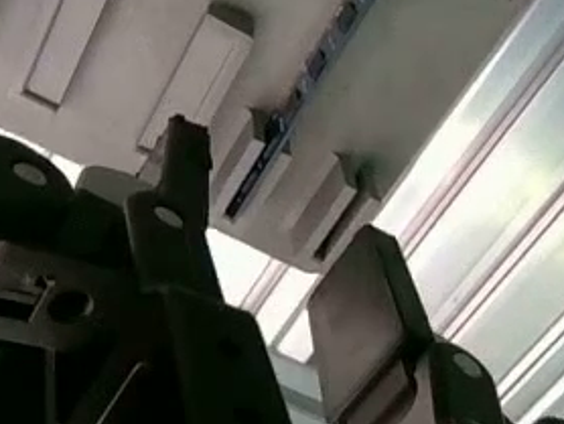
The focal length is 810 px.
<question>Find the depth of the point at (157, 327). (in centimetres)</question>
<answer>9.3 centimeters</answer>
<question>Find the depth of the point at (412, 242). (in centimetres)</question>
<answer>32.1 centimeters</answer>
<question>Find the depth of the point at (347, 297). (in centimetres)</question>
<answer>14.8 centimeters</answer>
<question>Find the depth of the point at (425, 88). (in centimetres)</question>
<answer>28.6 centimeters</answer>
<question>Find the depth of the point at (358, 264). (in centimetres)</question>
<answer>15.1 centimeters</answer>
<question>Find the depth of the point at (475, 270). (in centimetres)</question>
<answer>32.9 centimeters</answer>
